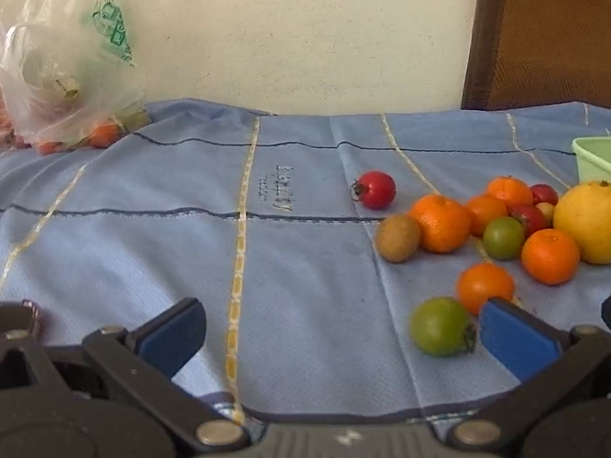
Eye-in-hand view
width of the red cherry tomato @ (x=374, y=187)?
Looks like 1.2in.
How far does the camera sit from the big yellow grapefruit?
I'd estimate 10.2in.
